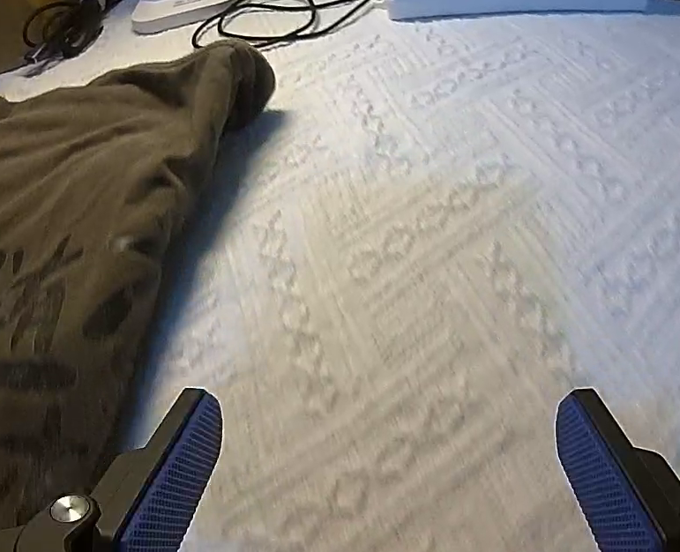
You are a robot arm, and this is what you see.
distance from camera to pixel (385, 179), in centimeters? Reply in plain English.
23.2 cm.

If I'm looking through this camera, how far away is pixel (229, 547), in centimeters? Reply in plain English.
14.6 cm.

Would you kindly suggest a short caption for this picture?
Gripper view of brown cloth on textured white fabric

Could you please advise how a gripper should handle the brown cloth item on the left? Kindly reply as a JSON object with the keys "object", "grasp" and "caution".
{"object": "brown cloth item", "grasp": "pinch a raised fold or the bunched end between the fingers and lift slowly", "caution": "avoid pinching the fabric underneath along with it"}

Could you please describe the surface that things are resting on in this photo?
Things are resting on a pale fabric cover with a raised pattern of lines and diamond-like shapes.

